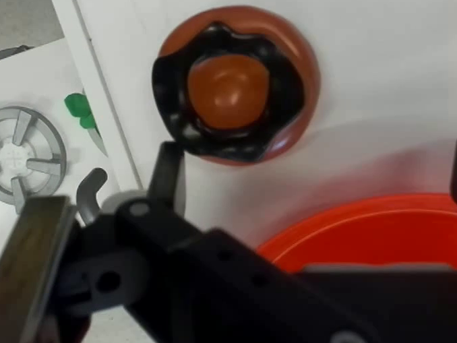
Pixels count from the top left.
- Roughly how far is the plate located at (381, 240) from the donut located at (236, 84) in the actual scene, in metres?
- 0.086 metres
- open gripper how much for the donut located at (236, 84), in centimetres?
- 6.0 centimetres
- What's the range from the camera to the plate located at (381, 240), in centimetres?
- 19.3 centimetres
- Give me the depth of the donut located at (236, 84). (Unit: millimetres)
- 167 millimetres
